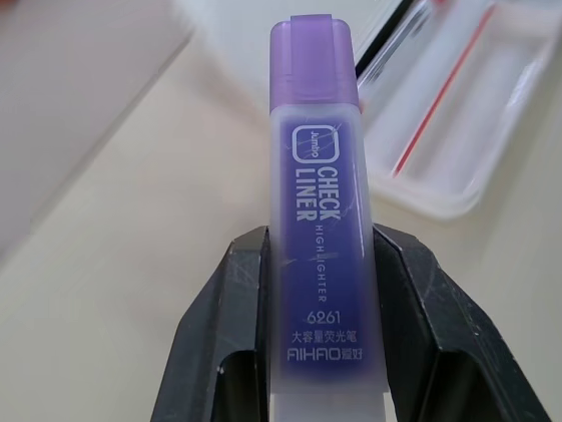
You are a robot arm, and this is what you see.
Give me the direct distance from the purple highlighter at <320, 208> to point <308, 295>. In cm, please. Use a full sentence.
The Euclidean distance from the purple highlighter at <320, 208> to point <308, 295> measures 2.0 cm.
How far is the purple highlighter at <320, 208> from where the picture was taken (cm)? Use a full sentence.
Seen from the camera, the purple highlighter at <320, 208> lies at a depth of 8.8 cm.
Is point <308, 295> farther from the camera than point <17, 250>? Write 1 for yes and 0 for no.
0
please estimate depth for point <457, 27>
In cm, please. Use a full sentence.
The depth of point <457, 27> is 23.9 cm.
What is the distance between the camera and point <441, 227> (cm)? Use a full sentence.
Point <441, 227> sits 18.8 cm from the camera.
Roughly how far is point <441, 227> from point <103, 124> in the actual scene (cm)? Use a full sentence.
Point <441, 227> and point <103, 124> sit about 21.7 cm from each other.
